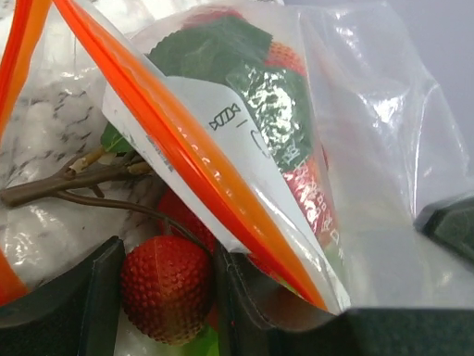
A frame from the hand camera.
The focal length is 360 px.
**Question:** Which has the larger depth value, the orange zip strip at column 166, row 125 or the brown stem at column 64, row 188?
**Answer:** The brown stem.

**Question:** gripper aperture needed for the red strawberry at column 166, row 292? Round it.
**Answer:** Roughly 3 centimetres.

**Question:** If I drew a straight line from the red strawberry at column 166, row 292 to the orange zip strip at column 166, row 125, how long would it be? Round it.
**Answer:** Roughly 6 centimetres.

